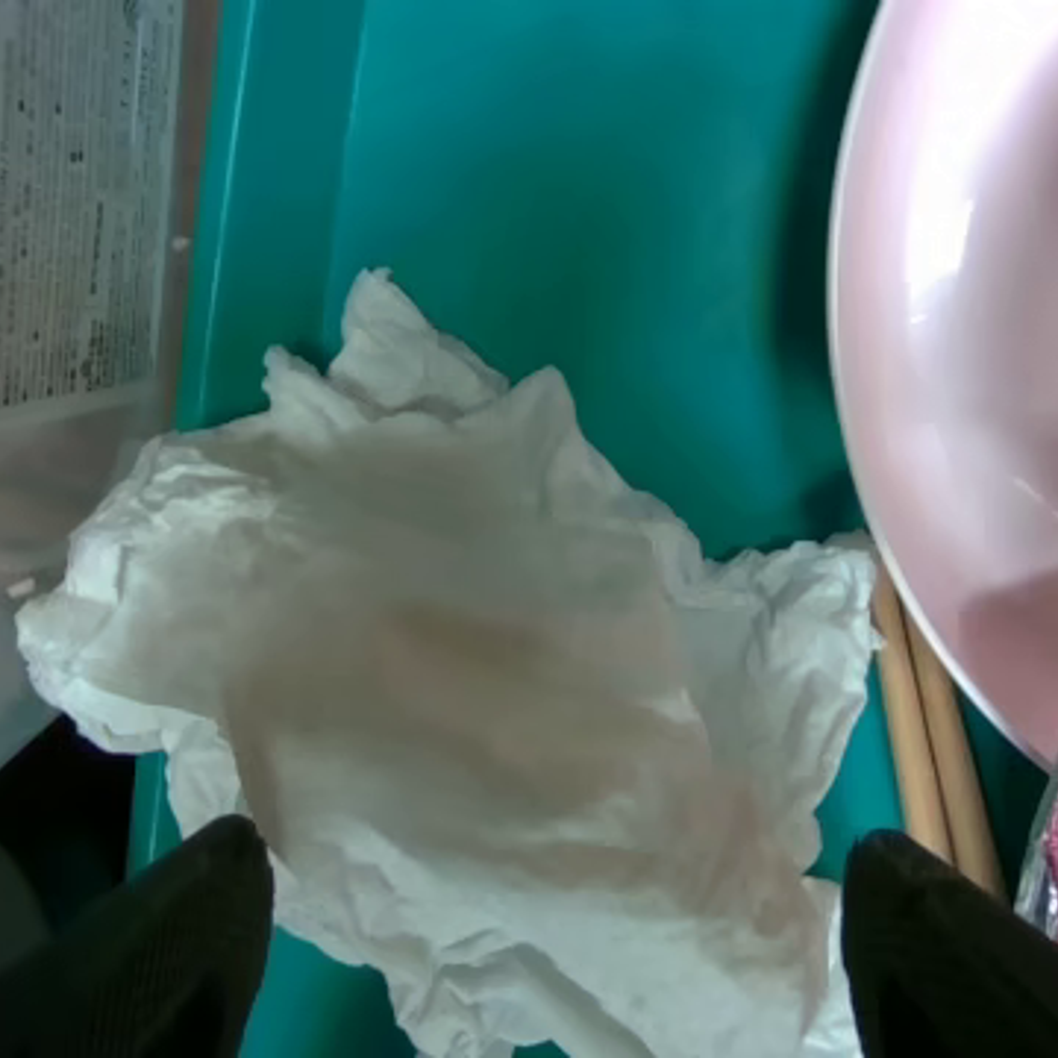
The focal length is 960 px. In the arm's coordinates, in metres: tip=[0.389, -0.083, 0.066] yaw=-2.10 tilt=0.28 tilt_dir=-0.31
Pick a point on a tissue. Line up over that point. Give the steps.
Tissue: at (515, 709)
Going straight down, the gripper lands at: (561, 809)
Error right in the image ≈ -0.006 m
Error up in the image ≈ 0.008 m
Image right, in the arm's axes = (cos(yaw), sin(yaw)) = (cos(-2.10), sin(-2.10)) = (-0.505, -0.863)
Image up, in the arm's axes = (-sin(yaw), cos(yaw)) = (0.863, -0.505)
Move = error right * image right + error up * image up = -0.006 * (-0.505, -0.863) + 0.008 * (0.863, -0.505) = (0.010, 0.001) m
Goal = tip + move = (0.389, -0.083) + (0.010, 0.001) = (0.399, -0.082) m
Distance to move = sqrt(0.010^2 + 0.001^2) = 0.010 m
Already lined up (within 0.02 m)? 0.010 < 0.02, so yes
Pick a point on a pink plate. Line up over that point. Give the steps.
Pink plate: at (1024, 101)
Going straight down, the gripper lands at: (561, 809)
Error right in the image ≈ 0.059 m
Error up in the image ≈ 0.084 m
Image right, in the arm's axes = (cos(yaw), sin(yaw)) = (cos(-2.10), sin(-2.10)) = (-0.505, -0.863)
Image up, in the arm's axes = (-sin(yaw), cos(yaw)) = (0.863, -0.505)
Move = error right * image right + error up * image up = 0.059 * (-0.505, -0.863) + 0.084 * (0.863, -0.505) = (0.043, -0.093) m
Goal = tip + move = (0.389, -0.083) + (0.043, -0.093) = (0.432, -0.176) m
Distance to move = sqrt(0.043^2 + (-0.093)^2) = 0.102 m
Already lined up (within 0.02 m)? 0.102 >= 0.02, so no
